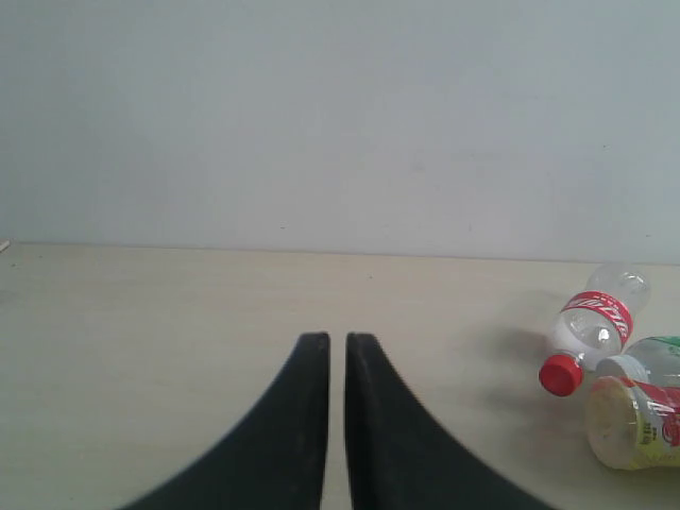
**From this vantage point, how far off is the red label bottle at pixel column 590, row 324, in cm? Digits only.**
46.5

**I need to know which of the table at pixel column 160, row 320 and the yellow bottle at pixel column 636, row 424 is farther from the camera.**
table

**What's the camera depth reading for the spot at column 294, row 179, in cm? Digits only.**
65.4

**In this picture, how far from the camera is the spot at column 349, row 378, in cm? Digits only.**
10.2

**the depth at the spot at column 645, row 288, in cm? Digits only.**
55.2

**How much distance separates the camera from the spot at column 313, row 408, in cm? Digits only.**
8.4

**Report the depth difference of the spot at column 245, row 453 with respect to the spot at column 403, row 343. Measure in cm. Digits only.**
-45.3

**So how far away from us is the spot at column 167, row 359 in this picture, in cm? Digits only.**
48.5

